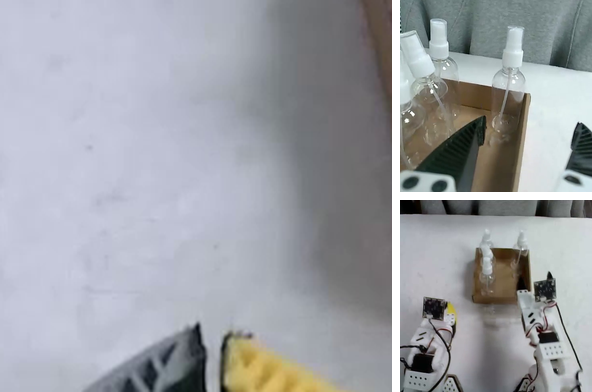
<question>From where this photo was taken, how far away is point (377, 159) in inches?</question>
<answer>9.3 inches</answer>
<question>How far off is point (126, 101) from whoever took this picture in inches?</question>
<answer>10.0 inches</answer>
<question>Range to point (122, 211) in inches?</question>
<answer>9.1 inches</answer>
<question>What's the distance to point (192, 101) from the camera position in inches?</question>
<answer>10.0 inches</answer>
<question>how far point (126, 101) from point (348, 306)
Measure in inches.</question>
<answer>3.6 inches</answer>
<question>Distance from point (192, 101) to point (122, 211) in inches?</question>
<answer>1.7 inches</answer>
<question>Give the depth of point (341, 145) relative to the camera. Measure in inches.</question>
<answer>9.5 inches</answer>
